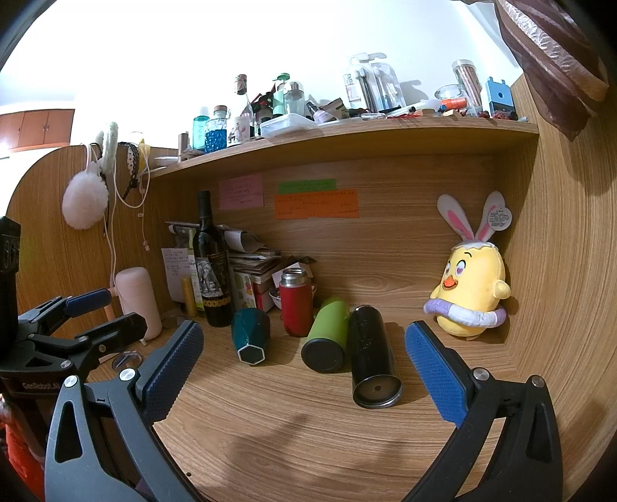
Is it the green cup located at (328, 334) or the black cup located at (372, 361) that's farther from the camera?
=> green cup
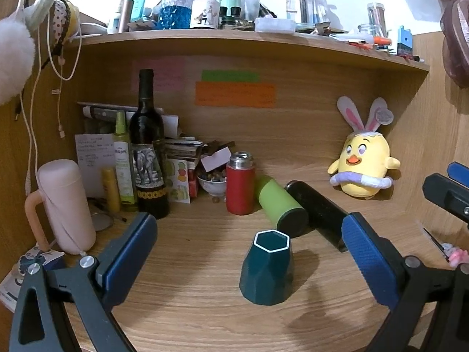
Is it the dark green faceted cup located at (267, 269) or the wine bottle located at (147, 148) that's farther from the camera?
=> wine bottle
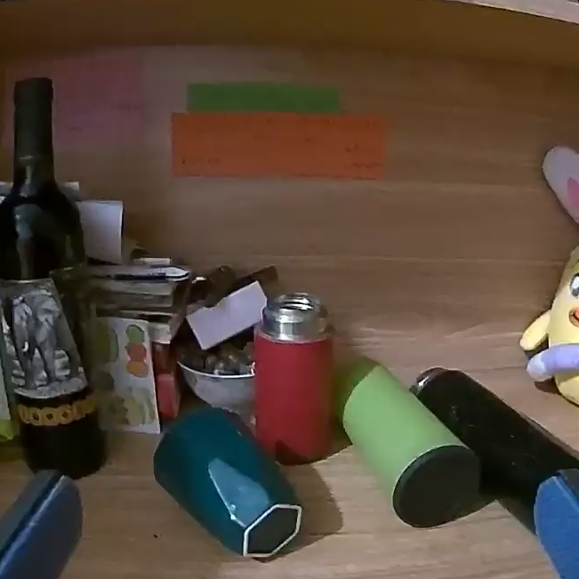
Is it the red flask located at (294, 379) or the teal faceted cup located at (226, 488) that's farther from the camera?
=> red flask
